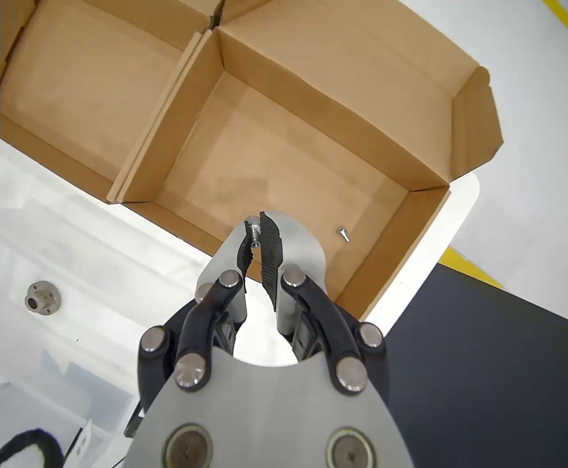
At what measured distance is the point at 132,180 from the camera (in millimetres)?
231

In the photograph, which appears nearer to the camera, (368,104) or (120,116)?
(368,104)

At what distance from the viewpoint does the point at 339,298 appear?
313 millimetres

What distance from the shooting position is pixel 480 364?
2.004 ft

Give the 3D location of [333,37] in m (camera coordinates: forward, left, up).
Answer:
(0.263, -0.082, 0.253)

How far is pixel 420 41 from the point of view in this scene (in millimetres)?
296

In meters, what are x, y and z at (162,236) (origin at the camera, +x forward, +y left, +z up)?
(0.309, 0.159, -0.012)

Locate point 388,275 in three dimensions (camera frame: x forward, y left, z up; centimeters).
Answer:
(25.1, -13.9, -5.8)

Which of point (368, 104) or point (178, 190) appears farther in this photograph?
point (178, 190)

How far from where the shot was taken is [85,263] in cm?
31.4

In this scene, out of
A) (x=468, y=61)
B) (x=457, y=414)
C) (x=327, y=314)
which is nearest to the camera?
(x=327, y=314)

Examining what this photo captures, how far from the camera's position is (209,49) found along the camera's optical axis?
223mm

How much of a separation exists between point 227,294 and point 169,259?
26.8 centimetres

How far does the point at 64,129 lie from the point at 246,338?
403 mm

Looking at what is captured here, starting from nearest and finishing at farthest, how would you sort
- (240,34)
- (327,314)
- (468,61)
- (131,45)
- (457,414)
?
(327,314) < (240,34) < (131,45) < (468,61) < (457,414)

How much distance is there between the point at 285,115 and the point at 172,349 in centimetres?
29.1

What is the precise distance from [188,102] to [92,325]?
365 millimetres

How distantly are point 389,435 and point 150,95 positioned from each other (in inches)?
14.86

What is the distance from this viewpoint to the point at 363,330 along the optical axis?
7.1cm

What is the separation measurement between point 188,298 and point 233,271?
0.895ft

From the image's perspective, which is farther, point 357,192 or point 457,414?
point 457,414

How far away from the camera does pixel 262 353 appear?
0.337 m

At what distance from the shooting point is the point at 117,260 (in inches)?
12.34
